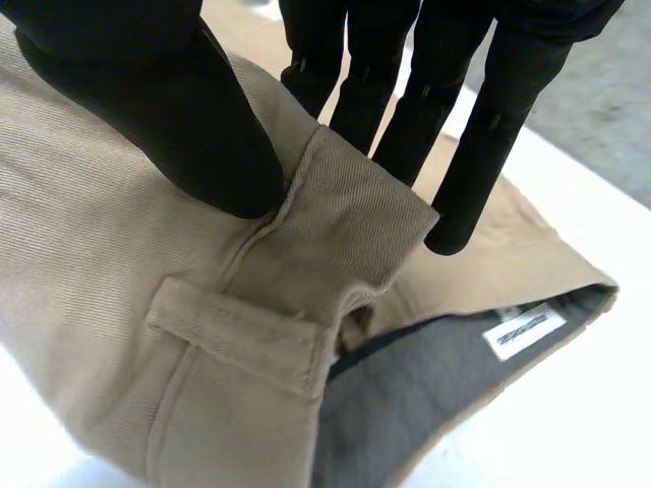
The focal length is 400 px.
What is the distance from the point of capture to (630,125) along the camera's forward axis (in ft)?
1.733

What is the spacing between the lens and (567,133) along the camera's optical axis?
1.896ft

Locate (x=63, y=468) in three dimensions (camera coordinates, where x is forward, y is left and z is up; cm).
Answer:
(17.7, 11.5, -10.2)

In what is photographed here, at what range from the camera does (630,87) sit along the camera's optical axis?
517mm

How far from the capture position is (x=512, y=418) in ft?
0.809

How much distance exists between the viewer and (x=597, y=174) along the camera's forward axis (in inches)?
22.27

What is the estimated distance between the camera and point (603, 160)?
55.8 cm

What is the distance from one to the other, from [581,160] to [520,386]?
45.3 cm

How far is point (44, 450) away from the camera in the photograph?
17.9cm

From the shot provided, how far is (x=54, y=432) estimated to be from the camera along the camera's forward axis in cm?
18.4

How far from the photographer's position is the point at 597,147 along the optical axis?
559 mm

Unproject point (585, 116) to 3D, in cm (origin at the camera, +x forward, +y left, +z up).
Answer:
(55.8, -37.0, 17.5)

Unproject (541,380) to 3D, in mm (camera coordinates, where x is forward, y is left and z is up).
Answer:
(266, -147, -94)
